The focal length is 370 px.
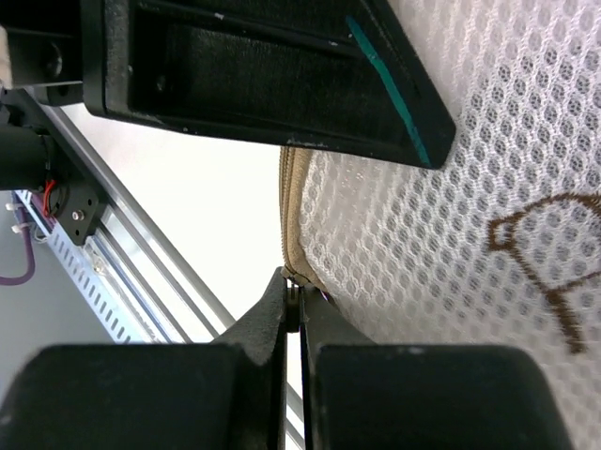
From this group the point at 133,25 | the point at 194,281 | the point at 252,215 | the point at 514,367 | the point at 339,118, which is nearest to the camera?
the point at 514,367

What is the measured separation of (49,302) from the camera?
39.6 centimetres

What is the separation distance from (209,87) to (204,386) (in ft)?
0.23

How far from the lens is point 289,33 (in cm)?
8.0

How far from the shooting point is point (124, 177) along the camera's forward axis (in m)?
0.33

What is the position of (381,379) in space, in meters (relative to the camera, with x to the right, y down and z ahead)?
(0.007, 0.013, 0.032)

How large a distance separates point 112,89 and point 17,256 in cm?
45.7

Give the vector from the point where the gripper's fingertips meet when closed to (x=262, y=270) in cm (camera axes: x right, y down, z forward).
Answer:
(-2.4, 1.1, 11.7)

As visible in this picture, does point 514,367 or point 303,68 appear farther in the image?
point 303,68

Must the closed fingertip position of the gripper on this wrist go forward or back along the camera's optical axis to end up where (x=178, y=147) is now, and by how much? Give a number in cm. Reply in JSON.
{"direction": "forward", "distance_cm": 14.3}

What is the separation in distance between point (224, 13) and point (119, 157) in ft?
0.96

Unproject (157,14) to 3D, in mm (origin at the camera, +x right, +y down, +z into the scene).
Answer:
(-29, -44, 75)

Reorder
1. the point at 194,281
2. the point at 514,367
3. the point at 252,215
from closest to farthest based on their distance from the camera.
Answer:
the point at 514,367 → the point at 252,215 → the point at 194,281

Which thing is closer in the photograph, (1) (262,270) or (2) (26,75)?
(2) (26,75)

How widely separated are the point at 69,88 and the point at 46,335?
0.39 m

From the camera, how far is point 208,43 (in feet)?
0.27

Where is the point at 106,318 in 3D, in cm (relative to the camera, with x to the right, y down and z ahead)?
(-19.6, 9.4, 37.1)

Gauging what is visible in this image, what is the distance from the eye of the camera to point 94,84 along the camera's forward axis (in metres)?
0.07

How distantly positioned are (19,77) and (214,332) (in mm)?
256

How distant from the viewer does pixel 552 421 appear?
3.0cm

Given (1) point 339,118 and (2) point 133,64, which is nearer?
(2) point 133,64

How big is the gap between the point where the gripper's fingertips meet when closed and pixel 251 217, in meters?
0.12

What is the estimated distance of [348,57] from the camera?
0.282 ft

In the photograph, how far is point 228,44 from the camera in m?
0.08

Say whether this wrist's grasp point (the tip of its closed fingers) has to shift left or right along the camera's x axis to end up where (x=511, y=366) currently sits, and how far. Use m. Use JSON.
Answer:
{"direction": "right", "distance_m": 0.021}

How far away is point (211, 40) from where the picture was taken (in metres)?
0.08
